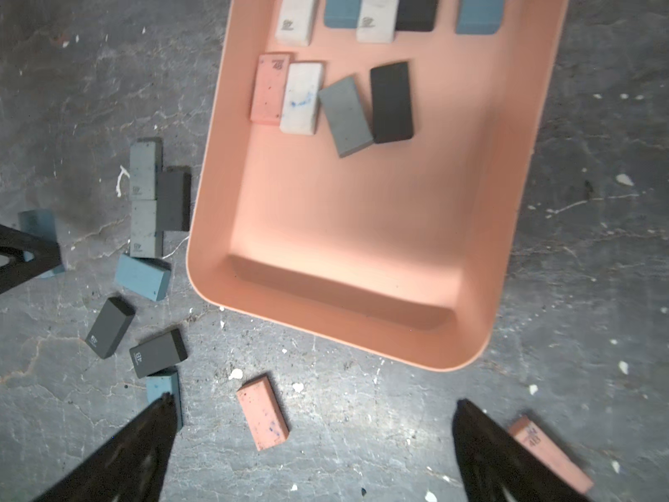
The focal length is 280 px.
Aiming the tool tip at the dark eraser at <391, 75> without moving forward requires 0.047m to the right and 0.102m up.
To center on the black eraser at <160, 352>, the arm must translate left.
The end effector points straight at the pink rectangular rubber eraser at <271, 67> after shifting 0.035m to the left and 0.108m up.
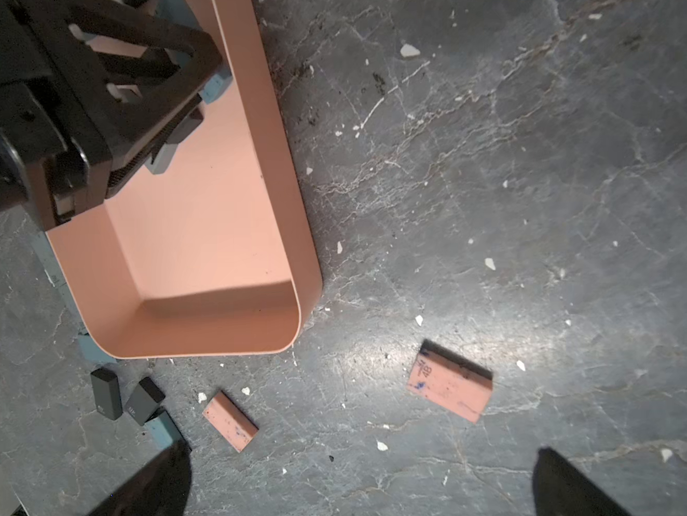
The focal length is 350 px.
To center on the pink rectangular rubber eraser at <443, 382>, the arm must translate right.
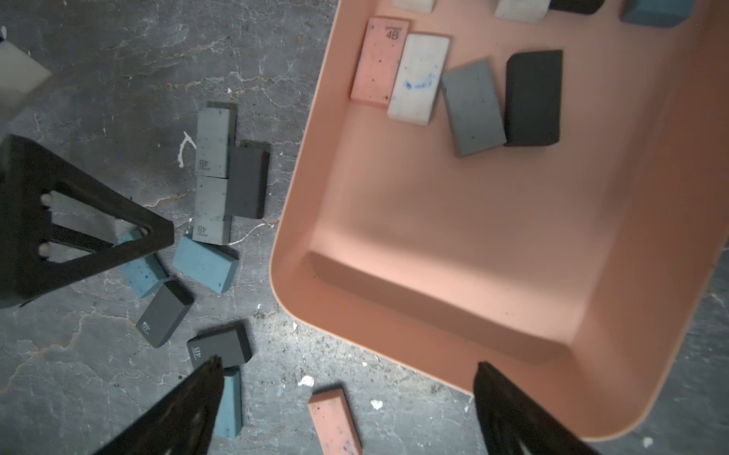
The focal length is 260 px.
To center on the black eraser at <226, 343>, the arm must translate left.
